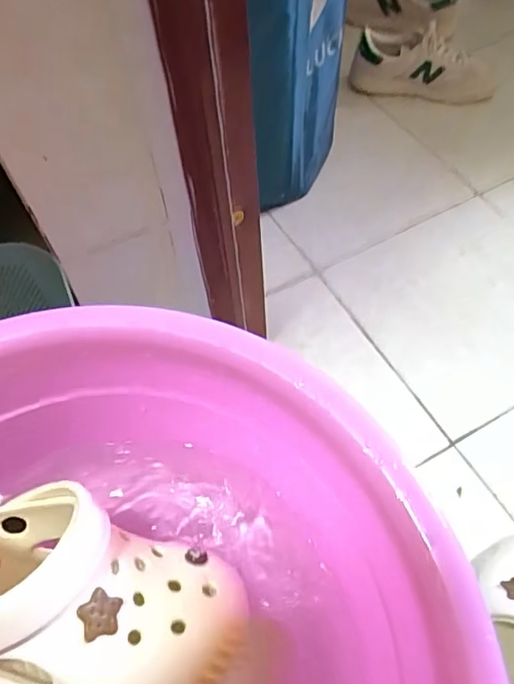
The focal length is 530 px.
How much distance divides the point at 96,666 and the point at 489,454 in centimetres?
49.7

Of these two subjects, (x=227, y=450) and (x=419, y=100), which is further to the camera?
(x=419, y=100)

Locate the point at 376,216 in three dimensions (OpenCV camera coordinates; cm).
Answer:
(18.7, -19.7, 83.5)

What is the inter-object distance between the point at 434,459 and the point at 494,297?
249mm

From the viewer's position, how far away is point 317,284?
0.75 meters

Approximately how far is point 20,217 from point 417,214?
0.66 metres

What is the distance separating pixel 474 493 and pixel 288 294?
13.69 inches

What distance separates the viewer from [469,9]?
1155mm

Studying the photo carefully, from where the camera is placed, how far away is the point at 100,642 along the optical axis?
0.979 ft

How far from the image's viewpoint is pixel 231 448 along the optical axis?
395mm

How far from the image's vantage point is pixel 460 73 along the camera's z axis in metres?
0.96

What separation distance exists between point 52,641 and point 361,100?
95.6 centimetres

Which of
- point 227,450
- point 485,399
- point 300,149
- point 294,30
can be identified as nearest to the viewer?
point 227,450

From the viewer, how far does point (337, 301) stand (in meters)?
0.73

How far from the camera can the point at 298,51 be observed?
0.63 m

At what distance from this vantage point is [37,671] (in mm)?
303

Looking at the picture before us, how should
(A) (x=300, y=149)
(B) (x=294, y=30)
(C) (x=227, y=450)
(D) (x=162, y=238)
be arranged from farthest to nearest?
(A) (x=300, y=149) → (B) (x=294, y=30) → (D) (x=162, y=238) → (C) (x=227, y=450)

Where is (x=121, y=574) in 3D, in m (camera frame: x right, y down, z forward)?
(-0.083, 0.142, 0.326)

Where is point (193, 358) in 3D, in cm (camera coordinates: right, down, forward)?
(-4.0, 1.0, 33.7)

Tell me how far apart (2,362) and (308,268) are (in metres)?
0.51

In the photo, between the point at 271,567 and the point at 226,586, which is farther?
the point at 271,567

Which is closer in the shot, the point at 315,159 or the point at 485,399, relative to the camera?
the point at 485,399

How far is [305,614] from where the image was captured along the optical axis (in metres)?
0.38
